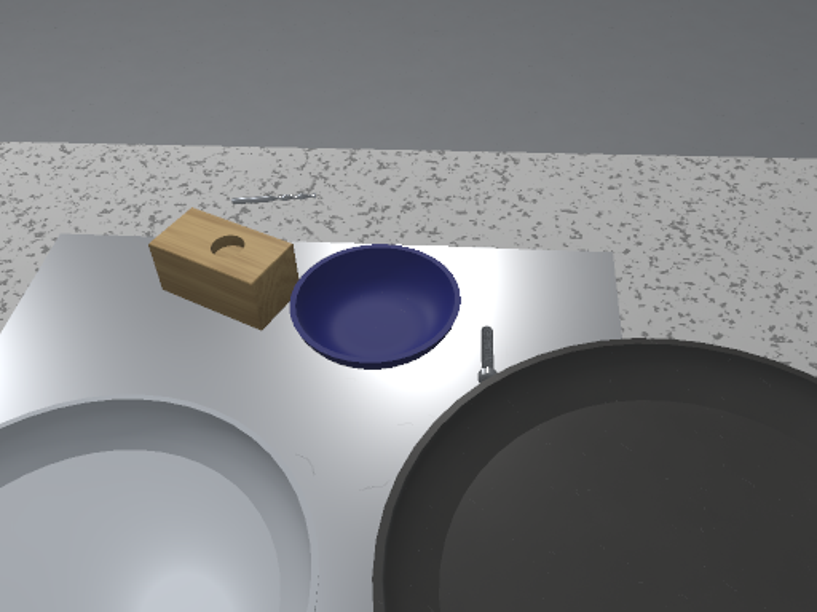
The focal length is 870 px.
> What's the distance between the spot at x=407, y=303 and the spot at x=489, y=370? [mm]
66
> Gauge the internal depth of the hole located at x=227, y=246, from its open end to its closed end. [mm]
7
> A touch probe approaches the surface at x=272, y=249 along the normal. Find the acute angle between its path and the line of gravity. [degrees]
1
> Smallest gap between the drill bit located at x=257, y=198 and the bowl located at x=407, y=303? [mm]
81
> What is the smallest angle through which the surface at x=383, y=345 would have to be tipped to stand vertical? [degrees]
90
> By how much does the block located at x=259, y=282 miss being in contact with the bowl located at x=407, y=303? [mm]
11
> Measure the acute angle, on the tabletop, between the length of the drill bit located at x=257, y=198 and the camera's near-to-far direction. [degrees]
88
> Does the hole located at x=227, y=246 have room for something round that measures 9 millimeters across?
Yes.
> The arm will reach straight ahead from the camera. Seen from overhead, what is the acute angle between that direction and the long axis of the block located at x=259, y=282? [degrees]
58
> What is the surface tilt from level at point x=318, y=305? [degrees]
46
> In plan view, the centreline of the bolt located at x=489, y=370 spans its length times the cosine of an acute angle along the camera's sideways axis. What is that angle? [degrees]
87
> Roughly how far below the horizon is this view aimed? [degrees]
44
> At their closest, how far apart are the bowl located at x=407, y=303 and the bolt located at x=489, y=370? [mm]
16
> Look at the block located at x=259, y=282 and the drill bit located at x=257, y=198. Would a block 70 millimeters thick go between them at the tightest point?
No.
